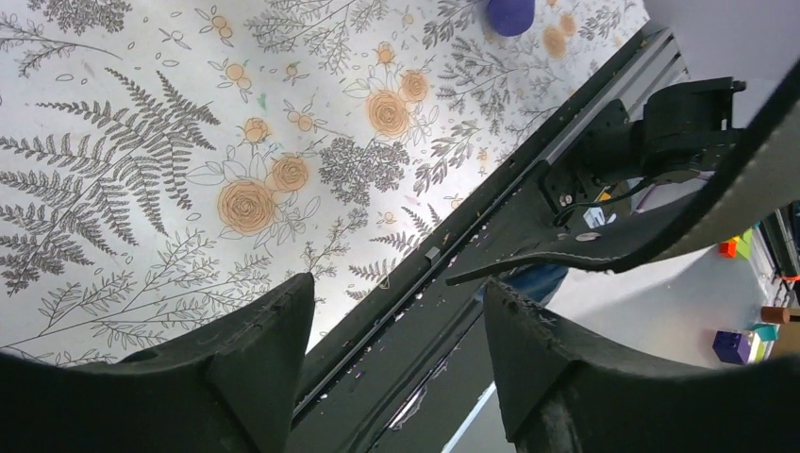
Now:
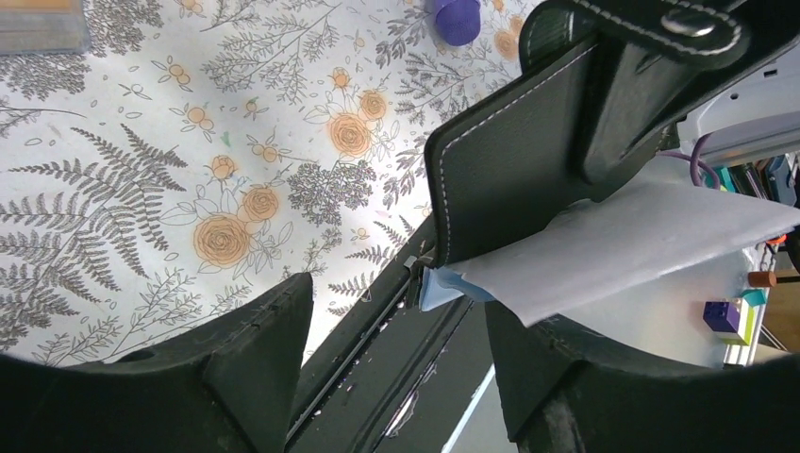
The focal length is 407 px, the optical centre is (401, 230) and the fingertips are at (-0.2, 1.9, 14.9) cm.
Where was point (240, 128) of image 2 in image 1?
[277, 92]
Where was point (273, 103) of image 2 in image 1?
[314, 70]
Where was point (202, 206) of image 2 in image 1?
[230, 168]
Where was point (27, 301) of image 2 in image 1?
[42, 244]
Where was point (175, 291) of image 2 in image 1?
[193, 253]
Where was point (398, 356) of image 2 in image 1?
[411, 347]
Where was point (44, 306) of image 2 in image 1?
[59, 251]
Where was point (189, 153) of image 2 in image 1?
[223, 111]
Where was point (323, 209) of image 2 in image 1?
[352, 187]
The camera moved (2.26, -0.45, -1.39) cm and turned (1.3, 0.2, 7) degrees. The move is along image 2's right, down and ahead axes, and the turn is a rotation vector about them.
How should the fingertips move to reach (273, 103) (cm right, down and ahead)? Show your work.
Same point in image 1: (314, 70)
Lens distortion: small
Without the rotation = (314, 70) rotated by (-1.3, -0.2, -7) degrees = (295, 92)
Parallax in x = 295 − 273 = 22 px
Pixels from centre = 295 − 401 = -106 px
Depth = (focal length × move right − pixels from centre × move ahead) ÷ parallax = (407 × 2.26 − (-106) × (-1.39)) ÷ 22 = (919.82 − 147.34) ÷ 22 = 772.48 ÷ 22 = 35.1 cm
Right of the camera ≈ -11.2 cm
Down from the camera ≈ -11.1 cm
Offset = (right, down, depth) − fingertips = (-11.2, -11.1, 35.1) − (-0.2, 1.9, 14.9) = (-11.0, -13.0, 20.2) cm
Would the fingertips close on that exact spot? no
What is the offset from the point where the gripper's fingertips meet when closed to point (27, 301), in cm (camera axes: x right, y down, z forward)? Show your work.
Same point in image 1: (42, 244)
Lens distortion: small
Without the rotation = (42, 244) rotated by (-1.3, -0.2, -7) degrees = (44, 297)
Parallax in x = 44 − 27 = 17 px
Pixels from centre = 44 − 401 = -357 px
Depth = (focal length × move right − pixels from centre × move ahead) ÷ parallax = (407 × 2.26 − (-357) × (-1.39)) ÷ 17 = (919.82 − 496.23) ÷ 17 = 423.59 ÷ 17 = 24.9 cm
Right of the camera ≈ -23.2 cm
Down from the camera ≈ 4.4 cm
Offset = (right, down, depth) − fingertips = (-23.2, 4.4, 24.9) − (-0.2, 1.9, 14.9) = (-23.0, 2.5, 10.0) cm
Would the fingertips close on that exact spot? no
